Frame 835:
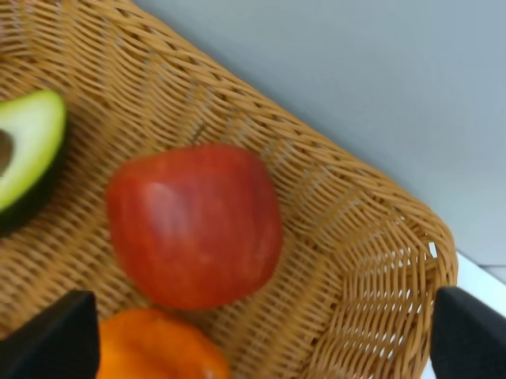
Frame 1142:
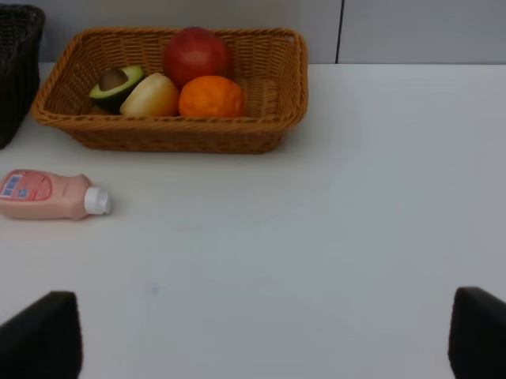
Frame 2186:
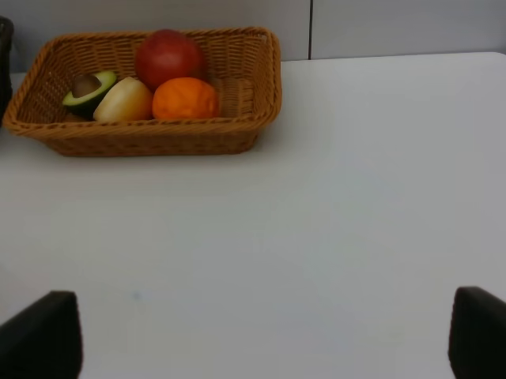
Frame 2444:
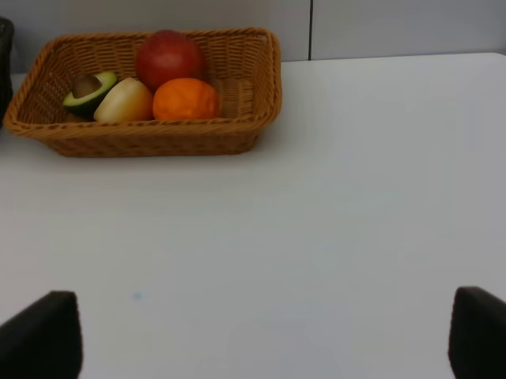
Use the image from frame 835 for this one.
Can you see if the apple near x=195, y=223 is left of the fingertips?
Yes.

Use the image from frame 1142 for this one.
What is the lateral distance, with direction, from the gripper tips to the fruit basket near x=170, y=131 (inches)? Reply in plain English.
Something like 3.4 inches to the left.

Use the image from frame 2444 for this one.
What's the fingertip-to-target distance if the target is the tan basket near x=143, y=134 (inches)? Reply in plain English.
14.9 inches in a straight line.

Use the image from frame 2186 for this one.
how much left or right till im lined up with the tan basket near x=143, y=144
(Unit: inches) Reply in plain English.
It comes to 4.6 inches to the left.

